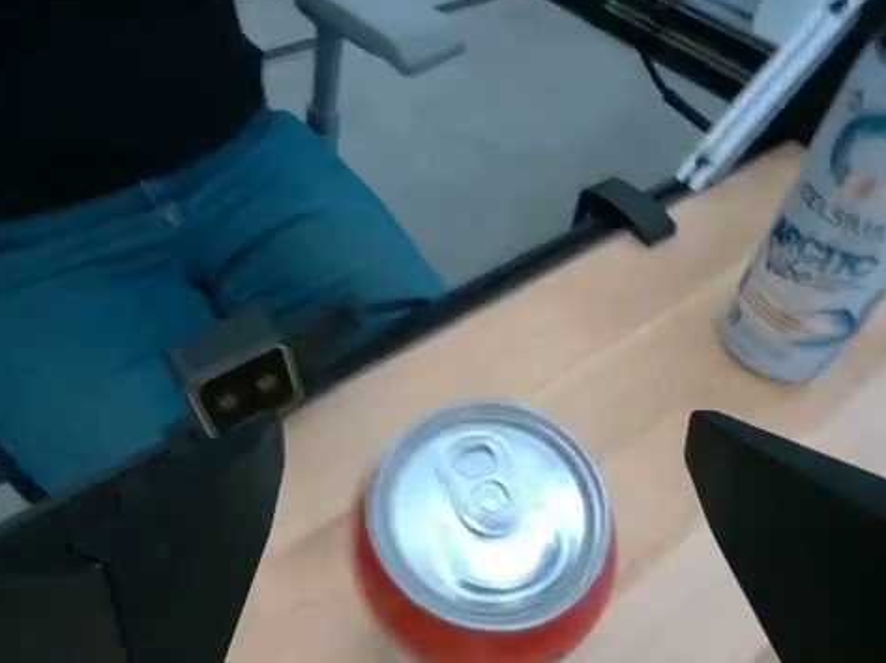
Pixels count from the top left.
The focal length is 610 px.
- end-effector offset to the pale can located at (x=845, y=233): right by 15.1 centimetres, up by 0.7 centimetres and forward by 14.2 centimetres
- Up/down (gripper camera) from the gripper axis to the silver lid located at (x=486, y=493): down
